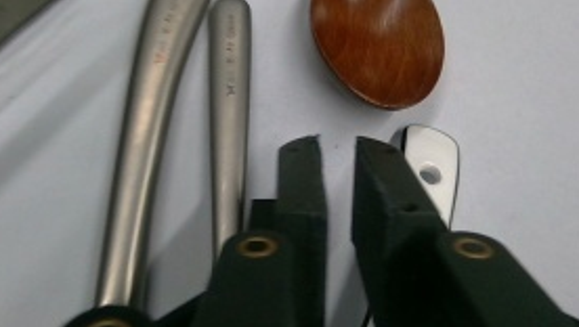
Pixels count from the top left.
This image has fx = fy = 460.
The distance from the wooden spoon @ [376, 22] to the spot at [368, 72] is 0.7 inches.
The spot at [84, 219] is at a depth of 4.8 inches.
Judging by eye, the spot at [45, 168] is 4.9 inches from the camera.
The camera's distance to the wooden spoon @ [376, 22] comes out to 5.3 inches.
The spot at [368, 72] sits 5.1 inches from the camera.
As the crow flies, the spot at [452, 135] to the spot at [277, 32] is 2.5 inches.
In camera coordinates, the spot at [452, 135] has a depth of 5.6 inches.
